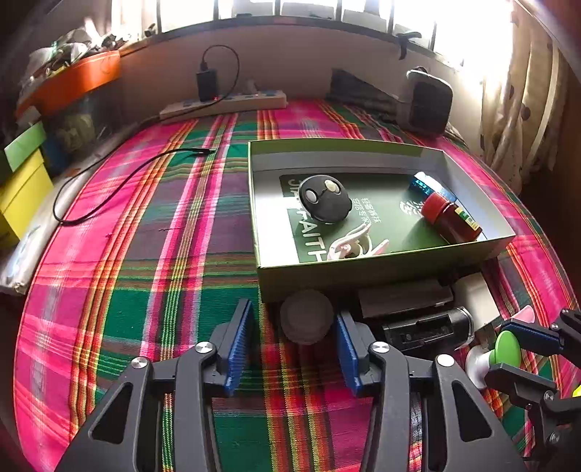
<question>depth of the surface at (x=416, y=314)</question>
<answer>11.4 cm</answer>
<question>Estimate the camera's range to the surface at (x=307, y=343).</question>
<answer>11.0 cm</answer>
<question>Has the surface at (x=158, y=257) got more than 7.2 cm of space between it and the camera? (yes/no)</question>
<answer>yes</answer>
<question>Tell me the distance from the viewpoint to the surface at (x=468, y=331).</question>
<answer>9.7 cm</answer>
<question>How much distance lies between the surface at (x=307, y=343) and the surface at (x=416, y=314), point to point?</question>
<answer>6.7 cm</answer>
